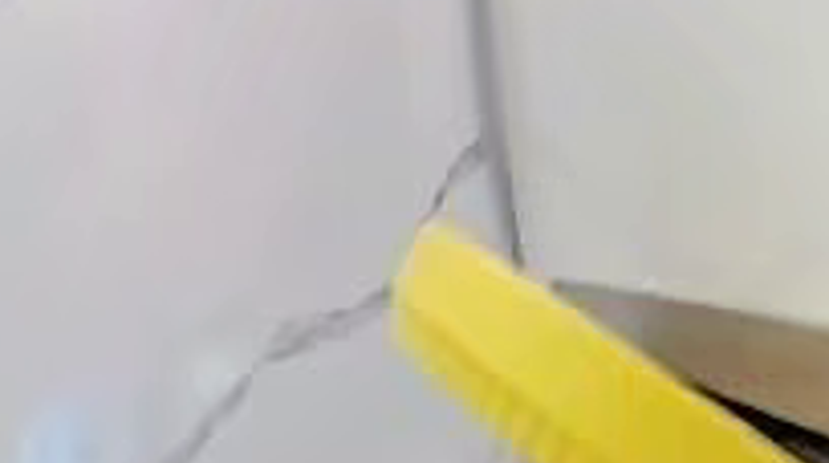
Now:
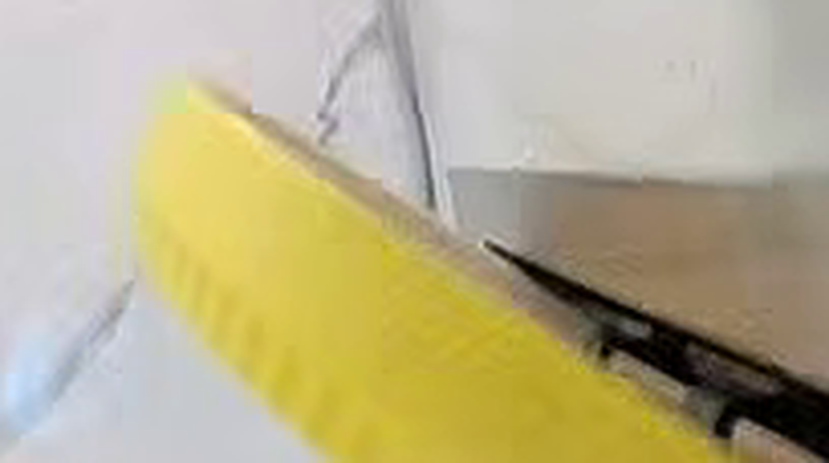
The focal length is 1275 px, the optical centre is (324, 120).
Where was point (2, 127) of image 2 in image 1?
[136, 225]
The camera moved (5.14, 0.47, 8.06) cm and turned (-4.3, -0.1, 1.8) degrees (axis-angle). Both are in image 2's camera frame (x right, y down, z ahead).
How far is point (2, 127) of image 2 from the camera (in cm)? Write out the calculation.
Match in image 1: (136, 225)
Lens distortion: small
Corrected for the turn = (136, 225) rotated by (4.3, 0.1, -1.8) degrees = (141, 135)
Parallax in x = 141 - 2 = 139 px
Pixels from centre = 141 - 324 = -183 px
Depth = (focal length × move right - pixels from centre × move ahead) / parallax = (1275 × 5.14 - (-183) × 8.06) / 139 = (6553.5 - (-1474.98)) / 139 = 8028.48 / 139 = 57.8 cm
